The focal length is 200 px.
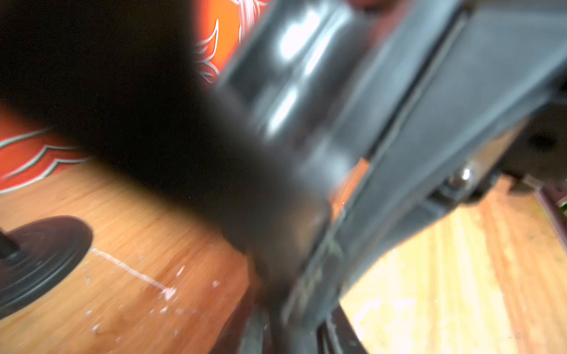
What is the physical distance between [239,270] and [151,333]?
0.273 ft

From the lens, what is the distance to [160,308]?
7.22 inches

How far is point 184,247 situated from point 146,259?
0.040 m

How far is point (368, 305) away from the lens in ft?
0.599

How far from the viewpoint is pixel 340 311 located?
70 millimetres

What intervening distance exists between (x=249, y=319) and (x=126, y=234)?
268mm

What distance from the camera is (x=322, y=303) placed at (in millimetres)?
55

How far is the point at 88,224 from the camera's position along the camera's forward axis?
0.860 feet

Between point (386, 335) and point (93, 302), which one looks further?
point (93, 302)

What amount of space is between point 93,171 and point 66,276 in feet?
0.722

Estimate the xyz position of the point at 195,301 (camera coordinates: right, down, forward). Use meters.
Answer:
(-0.087, 0.115, 0.188)

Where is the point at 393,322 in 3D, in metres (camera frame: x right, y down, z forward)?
(0.092, 0.123, 0.172)

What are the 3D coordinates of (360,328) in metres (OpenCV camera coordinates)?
(0.062, 0.125, 0.169)

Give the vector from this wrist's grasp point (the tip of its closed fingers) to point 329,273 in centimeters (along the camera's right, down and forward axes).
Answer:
(1.1, -2.4, -4.2)

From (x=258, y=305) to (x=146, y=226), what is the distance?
10.45 inches

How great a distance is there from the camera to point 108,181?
33.7 cm

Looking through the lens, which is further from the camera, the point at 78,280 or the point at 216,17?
the point at 216,17

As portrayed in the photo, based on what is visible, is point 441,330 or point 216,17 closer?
point 441,330

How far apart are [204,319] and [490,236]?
0.328 metres

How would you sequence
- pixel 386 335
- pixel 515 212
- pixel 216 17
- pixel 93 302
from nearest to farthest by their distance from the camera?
1. pixel 386 335
2. pixel 93 302
3. pixel 515 212
4. pixel 216 17

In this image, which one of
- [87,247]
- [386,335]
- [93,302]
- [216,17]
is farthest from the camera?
[216,17]

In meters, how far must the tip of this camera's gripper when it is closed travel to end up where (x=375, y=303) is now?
0.136

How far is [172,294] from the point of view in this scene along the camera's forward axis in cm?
19.2

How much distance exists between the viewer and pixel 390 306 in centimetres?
18.2

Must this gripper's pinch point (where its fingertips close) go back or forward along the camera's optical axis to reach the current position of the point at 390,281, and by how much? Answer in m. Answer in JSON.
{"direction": "forward", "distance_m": 0.104}

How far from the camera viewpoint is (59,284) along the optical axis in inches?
7.98

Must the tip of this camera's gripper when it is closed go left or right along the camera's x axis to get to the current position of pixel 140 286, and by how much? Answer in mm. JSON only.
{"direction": "left", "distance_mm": 147}
